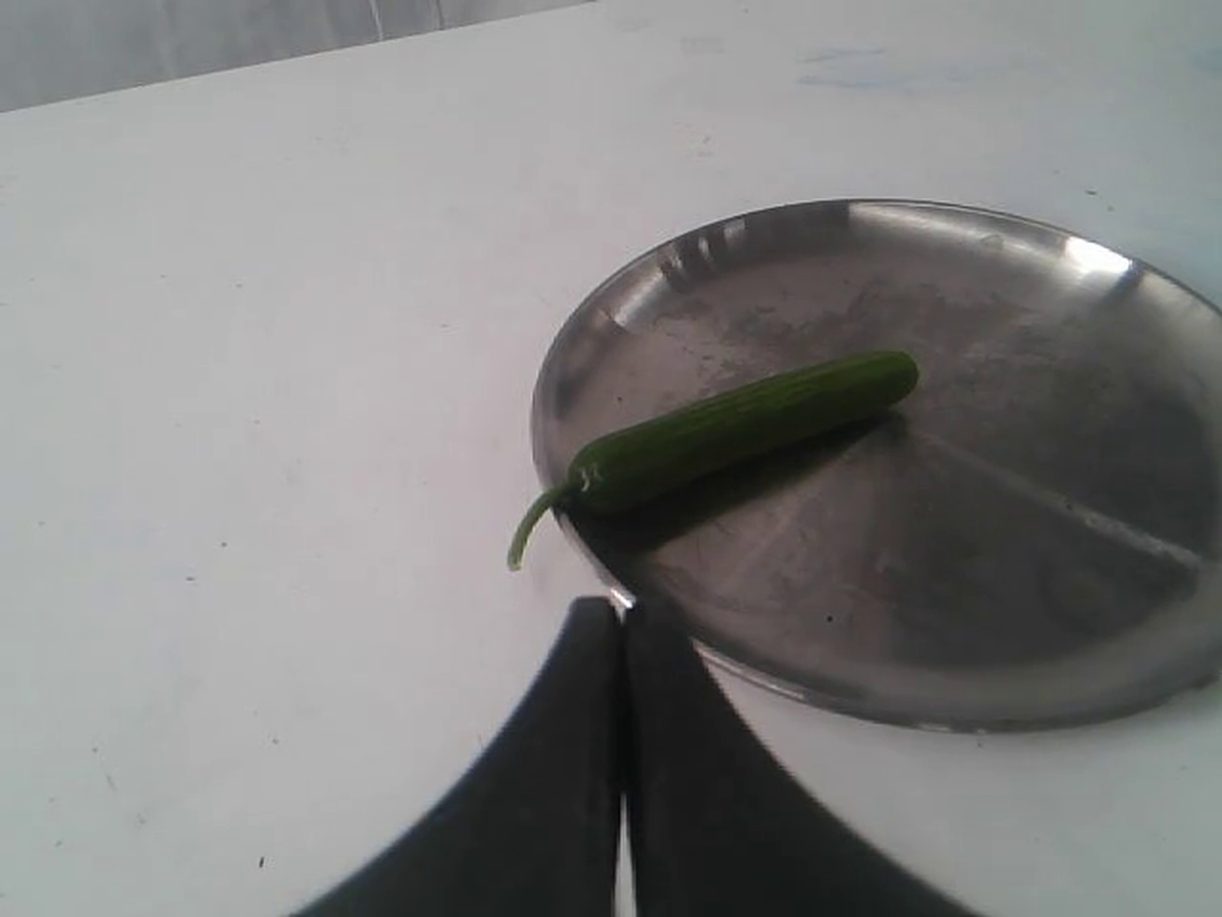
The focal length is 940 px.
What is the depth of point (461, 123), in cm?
57.5
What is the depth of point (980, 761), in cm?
23.7
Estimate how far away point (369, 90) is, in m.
0.630
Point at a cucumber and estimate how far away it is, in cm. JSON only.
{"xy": [743, 426], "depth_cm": 30.8}
